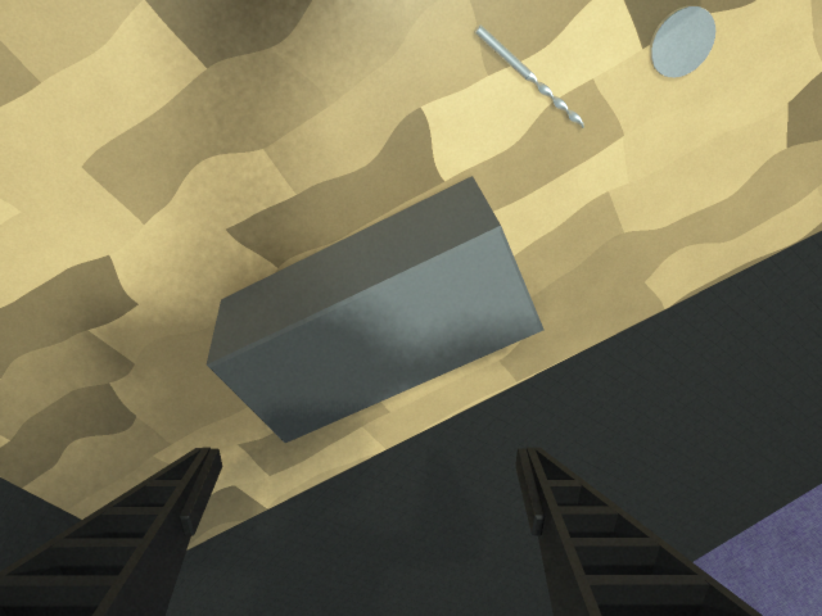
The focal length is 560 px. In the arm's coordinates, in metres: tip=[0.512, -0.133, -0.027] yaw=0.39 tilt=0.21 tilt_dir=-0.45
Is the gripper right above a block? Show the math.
Block: pixel (374, 315)
Where the gripper would land: (354, 314)
Offset right in the picture ≈ 0.007 m
Offset up in the picture ≈ -0.002 m
Picture right, in the arm's axes = (cos(yaw), sin(yaw)) = (cos(0.39), sin(0.39)) = (0.925, 0.380)
Picture up, in the arm's axes = (-sin(yaw), cos(yaw)) = (-0.380, 0.925)
Move = offset right × picture right + offset up × picture up = 0.007 × (0.925, 0.380) + (-0.002) × (-0.380, 0.925) = (0.007, 0.001) m
Goal = tip + move = (0.512, -0.133) + (0.007, 0.001) = (0.519, -0.132) m
Distance to move = √(0.007² + 0.001²) = 0.007 m
Lined up (within 0.02 m)? 0.007 < 0.02, so yes
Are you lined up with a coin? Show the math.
Coin: pixel (682, 41)
Where the gripper would land: (354, 314)
Offset right in the picture ≈ 0.119 m
Offset up in the picture ≈ 0.074 m
Picture right, in the arm's axes = (cos(yaw), sin(yaw)) = (cos(0.39), sin(0.39)) = (0.925, 0.380)
Picture up, in the arm's axes = (-sin(yaw), cos(yaw)) = (-0.380, 0.925)
Move = offset right × picture right + offset up × picture up = 0.119 × (0.925, 0.380) + 0.074 × (-0.380, 0.925) = (0.082, 0.114) m
Goal = tip + move = (0.512, -0.133) + (0.082, 0.114) = (0.594, -0.019) m
Distance to move = √(0.082² + 0.114²) = 0.140 m
Lined up (within 0.02 m)? 0.140 ≥ 0.02, so no
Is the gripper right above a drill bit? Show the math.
Drill bit: pixel (524, 71)
Where the gripper would land: (354, 314)
Offset right in the picture ≈ 0.064 m
Offset up in the picture ≈ 0.067 m
Picture right, in the arm's axes = (cos(yaw), sin(yaw)) = (cos(0.39), sin(0.39)) = (0.925, 0.380)
Picture up, in the arm's axes = (-sin(yaw), cos(yaw)) = (-0.380, 0.925)
Move = offset right × picture right + offset up × picture up = 0.064 × (0.925, 0.380) + 0.067 × (-0.380, 0.925) = (0.034, 0.086) m
Goal = tip + move = (0.512, -0.133) + (0.034, 0.086) = (0.546, -0.047) m
Distance to move = √(0.034² + 0.086²) = 0.092 m
Lined up (within 0.02 m)? 0.092 ≥ 0.02, so no
